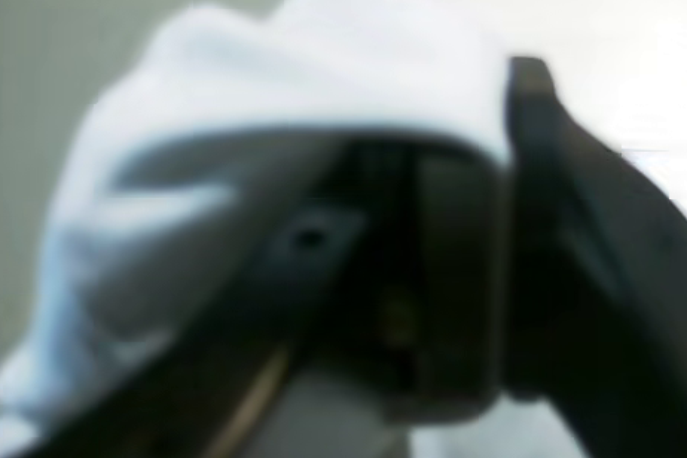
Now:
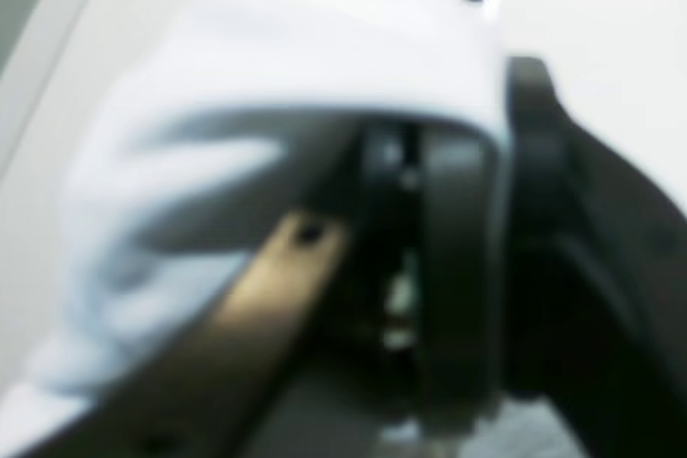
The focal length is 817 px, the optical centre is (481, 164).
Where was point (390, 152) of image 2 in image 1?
moved
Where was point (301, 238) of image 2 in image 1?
on the gripper
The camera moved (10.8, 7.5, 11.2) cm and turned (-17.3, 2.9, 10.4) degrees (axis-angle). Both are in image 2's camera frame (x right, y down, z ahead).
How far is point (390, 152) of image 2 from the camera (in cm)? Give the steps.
In image 1: it moved, so can't triangulate
Depth ≈ 9.4 cm
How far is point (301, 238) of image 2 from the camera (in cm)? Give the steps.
In image 1: it moves with the camera, so can't triangulate
Depth ≈ 8.6 cm
